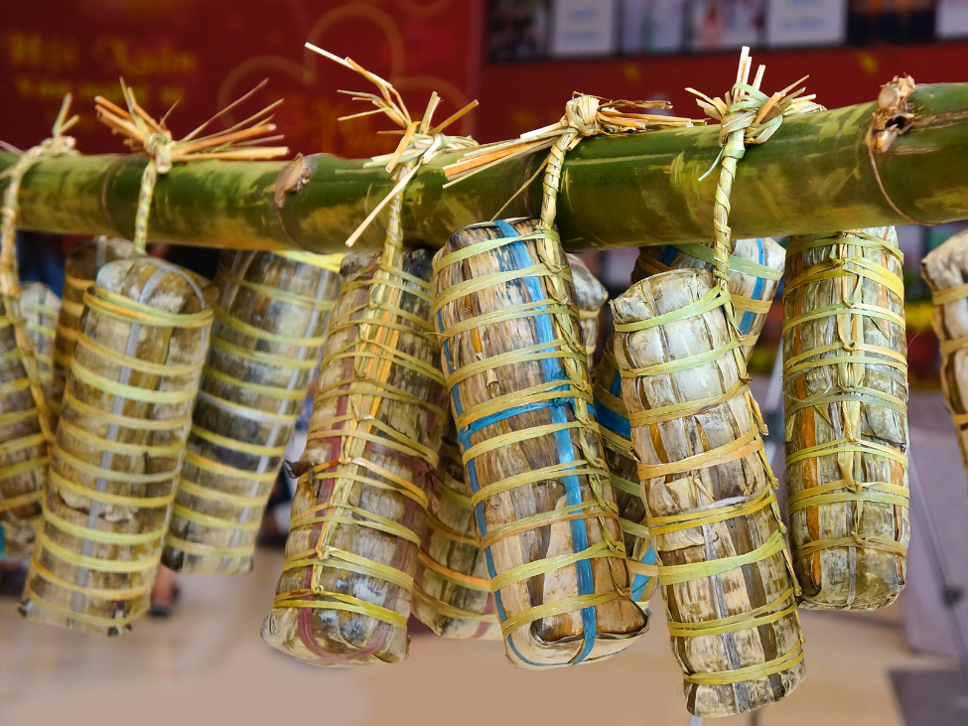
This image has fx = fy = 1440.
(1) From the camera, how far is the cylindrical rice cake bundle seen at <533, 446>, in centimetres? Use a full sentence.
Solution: The range from the camera to the cylindrical rice cake bundle seen at <533, 446> is 87 cm.
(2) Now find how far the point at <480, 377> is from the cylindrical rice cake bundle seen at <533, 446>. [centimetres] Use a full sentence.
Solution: Measured point to point, the cylindrical rice cake bundle seen at <533, 446> and the point at <480, 377> are 5 cm apart.
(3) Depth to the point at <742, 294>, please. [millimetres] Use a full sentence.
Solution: The estimated depth of the point at <742, 294> from the camera is 924 mm.
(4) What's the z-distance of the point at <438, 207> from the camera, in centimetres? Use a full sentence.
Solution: The point at <438, 207> is at a depth of 97 cm.
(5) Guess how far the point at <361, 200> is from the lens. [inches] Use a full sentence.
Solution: Looking through the camera, the point at <361, 200> is about 40 in away.
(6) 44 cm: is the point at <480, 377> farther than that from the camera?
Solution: Yep
